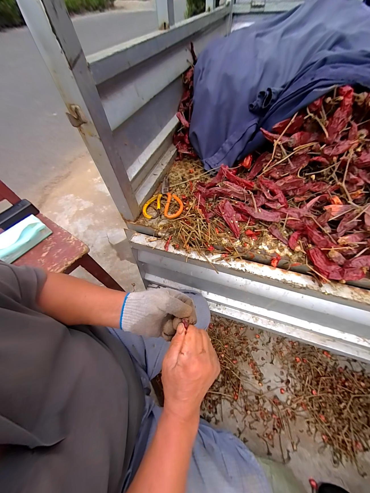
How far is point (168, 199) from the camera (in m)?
0.508
